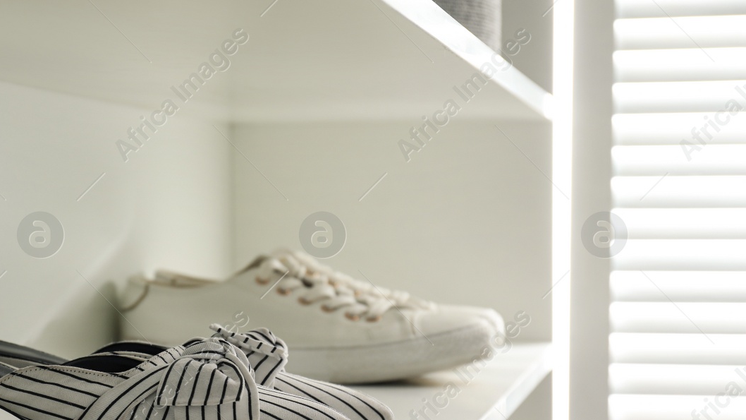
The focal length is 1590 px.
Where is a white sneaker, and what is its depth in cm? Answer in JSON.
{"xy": [314, 320], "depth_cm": 108.7}
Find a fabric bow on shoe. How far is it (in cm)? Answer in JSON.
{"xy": [208, 387], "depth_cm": 75.9}
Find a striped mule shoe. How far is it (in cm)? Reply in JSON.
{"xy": [115, 402], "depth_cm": 77.2}
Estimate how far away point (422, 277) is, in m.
1.437
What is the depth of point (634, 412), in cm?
150.9
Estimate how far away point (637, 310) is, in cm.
149.8
